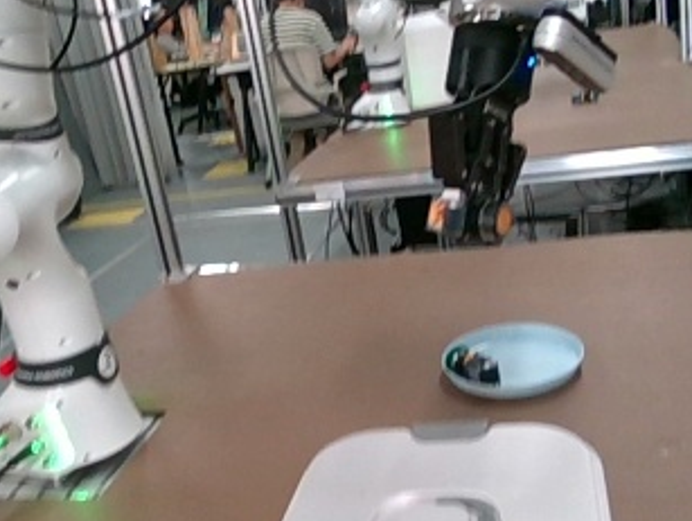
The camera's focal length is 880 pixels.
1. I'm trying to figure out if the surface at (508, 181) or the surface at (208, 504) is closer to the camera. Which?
The surface at (508, 181)
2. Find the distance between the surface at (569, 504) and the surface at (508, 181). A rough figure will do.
12 inches
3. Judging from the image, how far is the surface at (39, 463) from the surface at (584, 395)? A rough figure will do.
27 inches
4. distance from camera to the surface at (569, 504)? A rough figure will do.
22 inches
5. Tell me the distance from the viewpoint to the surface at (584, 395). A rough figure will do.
42 inches
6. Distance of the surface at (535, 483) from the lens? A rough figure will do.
24 inches
